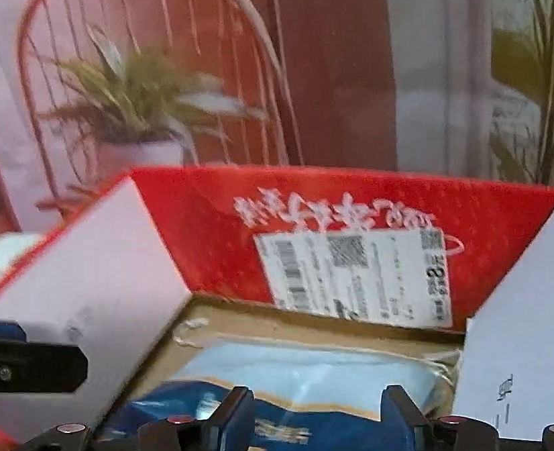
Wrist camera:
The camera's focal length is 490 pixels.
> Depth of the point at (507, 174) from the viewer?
44.7 centimeters
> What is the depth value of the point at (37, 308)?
28.1 centimeters
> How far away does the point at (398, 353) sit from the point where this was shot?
32.6 centimeters
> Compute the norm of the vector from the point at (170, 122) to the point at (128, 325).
30.0 centimeters
